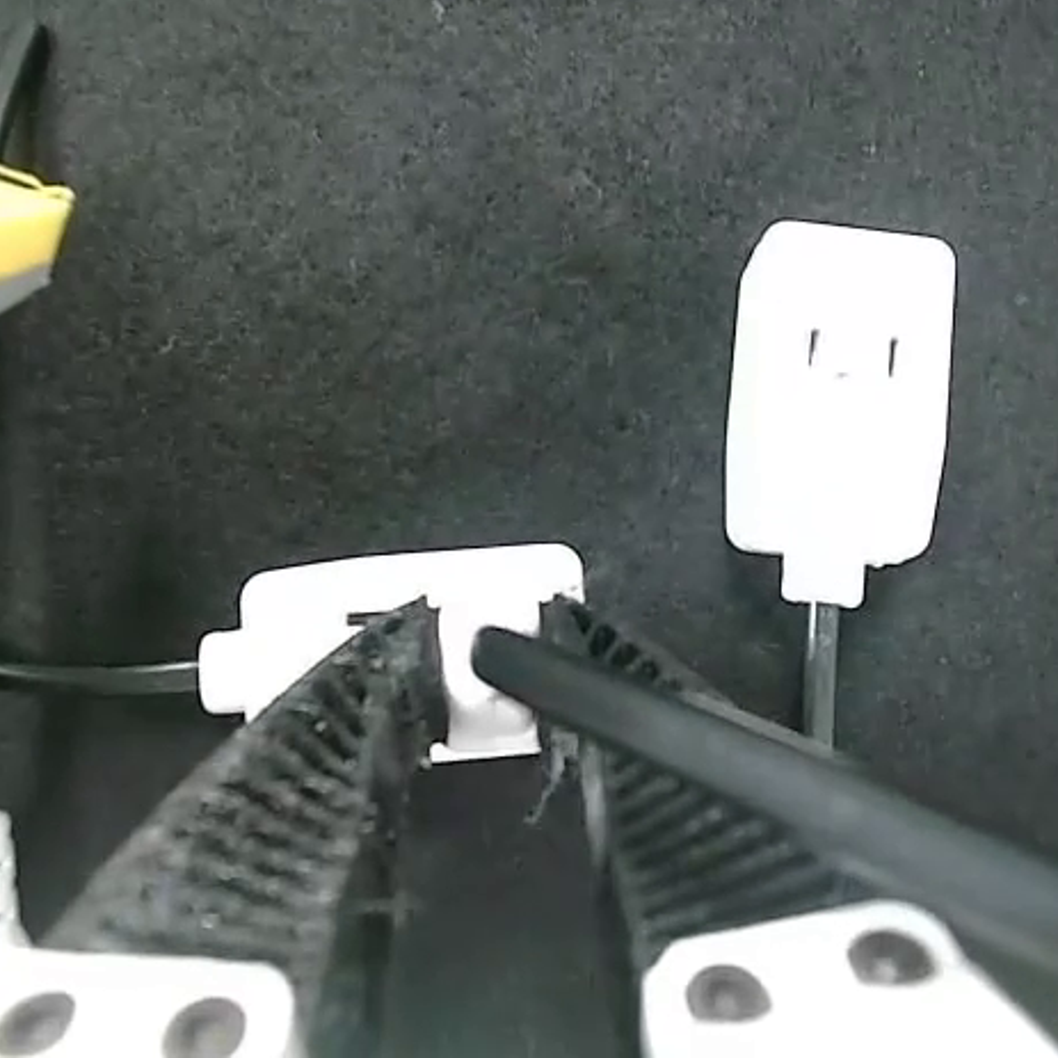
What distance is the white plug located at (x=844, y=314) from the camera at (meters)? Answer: ~0.153 meters
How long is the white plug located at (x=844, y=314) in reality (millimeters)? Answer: ~56 millimeters
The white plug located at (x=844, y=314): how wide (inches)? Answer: ~1.2 inches
